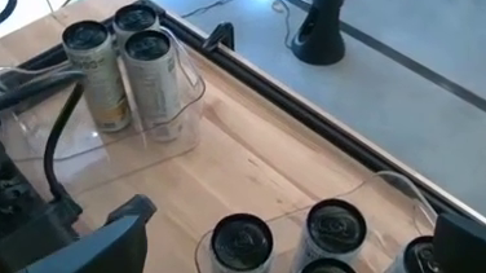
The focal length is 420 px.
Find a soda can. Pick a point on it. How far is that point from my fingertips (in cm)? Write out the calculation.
Where the fingertips would meet: at (296, 230), depth ~ 10.9 cm
Soda can: at (241, 238), depth ~ 36.1 cm
Forward = object depth - fingertip depth = 36.1 - 10.9 = 25.2 cm
Right of the fingertips ~ -2.3 cm
Down from the fingertips ~ 5.0 cm
Total distance = sqrt(forward**2 + right**2 + down**2) = sqrt(25.2**2 + (-2.3)**2 + 5.0**2) = 25.8 cm
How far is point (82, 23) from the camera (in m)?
0.509
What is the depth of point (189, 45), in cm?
73.9
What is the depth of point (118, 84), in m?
0.557
